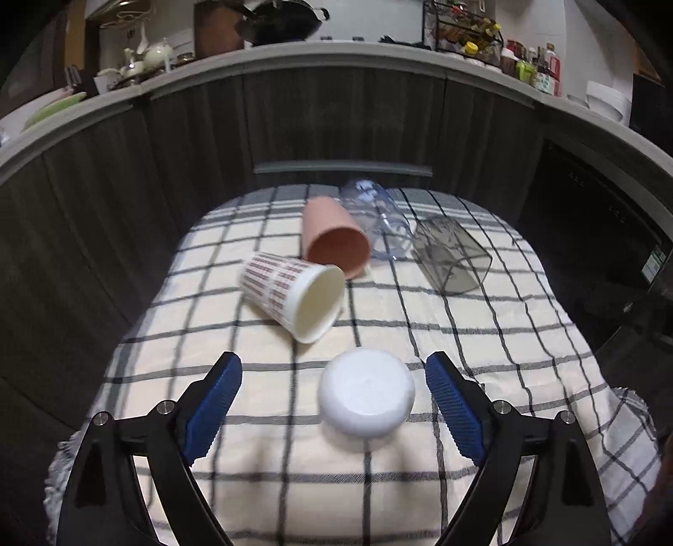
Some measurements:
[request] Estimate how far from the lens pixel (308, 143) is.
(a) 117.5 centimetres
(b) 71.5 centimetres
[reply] (b)
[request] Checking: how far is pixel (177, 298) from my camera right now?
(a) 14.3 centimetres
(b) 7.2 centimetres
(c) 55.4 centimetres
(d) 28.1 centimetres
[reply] (d)
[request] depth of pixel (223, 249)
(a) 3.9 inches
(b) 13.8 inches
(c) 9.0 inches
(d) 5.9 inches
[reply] (b)
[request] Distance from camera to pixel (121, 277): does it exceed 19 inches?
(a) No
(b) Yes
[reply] (b)
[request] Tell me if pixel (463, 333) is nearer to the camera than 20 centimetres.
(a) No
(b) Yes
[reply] (a)
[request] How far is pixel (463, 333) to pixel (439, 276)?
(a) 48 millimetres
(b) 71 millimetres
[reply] (b)
